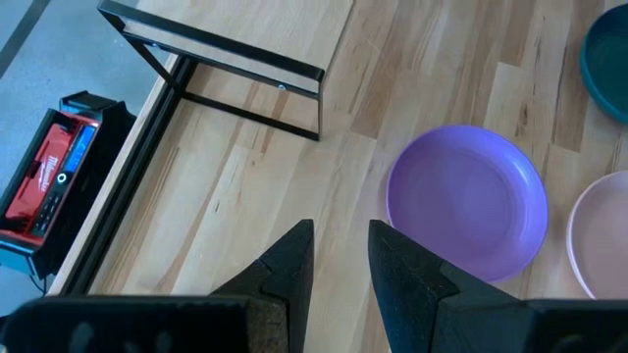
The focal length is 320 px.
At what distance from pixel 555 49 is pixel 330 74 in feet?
1.105

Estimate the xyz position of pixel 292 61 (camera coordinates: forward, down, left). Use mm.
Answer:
(253, -94, 18)

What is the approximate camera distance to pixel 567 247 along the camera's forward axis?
37.6cm

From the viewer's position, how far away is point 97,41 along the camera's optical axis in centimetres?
142.9

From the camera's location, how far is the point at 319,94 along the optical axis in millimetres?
281

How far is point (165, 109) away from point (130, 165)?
86 millimetres

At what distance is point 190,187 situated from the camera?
41.2 cm

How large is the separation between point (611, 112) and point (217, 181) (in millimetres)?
525

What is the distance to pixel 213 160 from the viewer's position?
16.57 inches

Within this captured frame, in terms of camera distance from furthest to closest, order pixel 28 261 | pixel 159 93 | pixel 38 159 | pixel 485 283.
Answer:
pixel 38 159, pixel 28 261, pixel 159 93, pixel 485 283

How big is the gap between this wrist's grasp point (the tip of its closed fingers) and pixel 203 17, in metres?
0.285

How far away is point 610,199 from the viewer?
407mm

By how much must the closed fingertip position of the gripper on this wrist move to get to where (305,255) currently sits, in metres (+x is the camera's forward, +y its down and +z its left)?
(-0.030, 0.000, 0.013)

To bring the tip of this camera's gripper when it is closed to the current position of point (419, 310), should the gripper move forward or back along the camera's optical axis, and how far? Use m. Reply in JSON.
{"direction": "back", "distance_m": 0.043}

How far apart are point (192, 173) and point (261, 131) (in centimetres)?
10.5

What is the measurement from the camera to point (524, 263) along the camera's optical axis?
1.206 feet

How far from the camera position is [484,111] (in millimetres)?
440

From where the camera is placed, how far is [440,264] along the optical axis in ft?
0.240

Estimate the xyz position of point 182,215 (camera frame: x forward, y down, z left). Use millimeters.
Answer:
(404, 46, 170)

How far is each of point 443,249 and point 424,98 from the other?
0.679ft

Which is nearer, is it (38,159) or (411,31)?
(411,31)

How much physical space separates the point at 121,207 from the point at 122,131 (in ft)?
2.385

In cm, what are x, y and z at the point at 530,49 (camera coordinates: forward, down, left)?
(46.4, -19.1, -31.6)

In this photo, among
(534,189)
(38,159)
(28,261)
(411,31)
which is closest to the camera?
(534,189)

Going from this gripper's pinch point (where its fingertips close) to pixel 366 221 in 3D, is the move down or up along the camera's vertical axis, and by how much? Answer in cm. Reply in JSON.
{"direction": "down", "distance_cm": 3.4}

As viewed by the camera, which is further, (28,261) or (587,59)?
(28,261)

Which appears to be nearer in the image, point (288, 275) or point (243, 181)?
point (288, 275)
